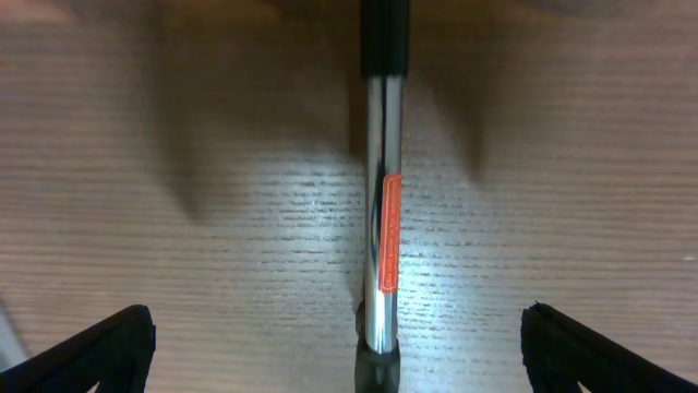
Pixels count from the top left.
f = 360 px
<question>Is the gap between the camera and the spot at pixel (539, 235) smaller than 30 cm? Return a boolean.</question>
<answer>true</answer>
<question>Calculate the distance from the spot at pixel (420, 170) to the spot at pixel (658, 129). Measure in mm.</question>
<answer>79 mm</answer>
